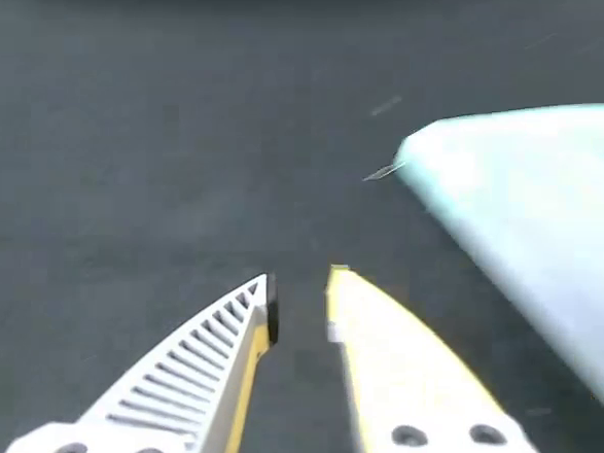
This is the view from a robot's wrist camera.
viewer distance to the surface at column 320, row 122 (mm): 299
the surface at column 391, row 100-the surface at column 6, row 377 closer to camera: surface at column 6, row 377
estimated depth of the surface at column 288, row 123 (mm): 301
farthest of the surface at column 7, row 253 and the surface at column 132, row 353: surface at column 7, row 253
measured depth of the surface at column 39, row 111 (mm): 319
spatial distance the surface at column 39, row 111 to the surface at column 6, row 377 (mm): 186
